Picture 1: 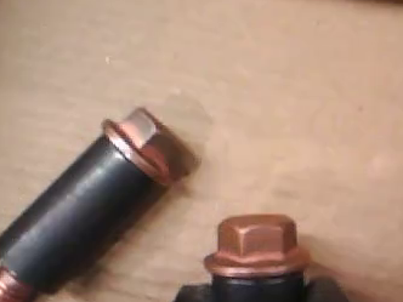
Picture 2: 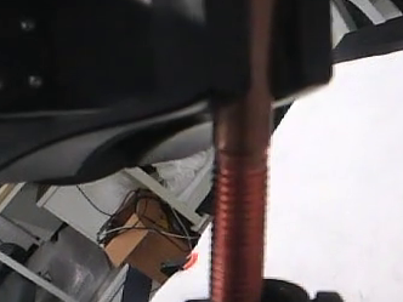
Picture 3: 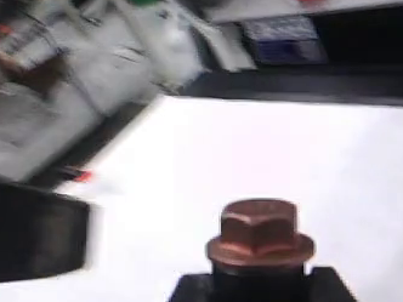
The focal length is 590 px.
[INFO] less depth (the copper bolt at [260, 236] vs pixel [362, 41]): the copper bolt at [260, 236]
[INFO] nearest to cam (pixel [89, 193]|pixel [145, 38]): pixel [89, 193]
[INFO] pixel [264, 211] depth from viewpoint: 10.7 cm
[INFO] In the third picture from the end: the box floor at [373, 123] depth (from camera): 13.9 cm
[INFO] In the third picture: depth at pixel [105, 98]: 252.5 cm
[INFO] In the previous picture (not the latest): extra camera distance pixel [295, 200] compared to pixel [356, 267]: 15.0 cm
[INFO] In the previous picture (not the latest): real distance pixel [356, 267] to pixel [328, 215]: 9.0 cm
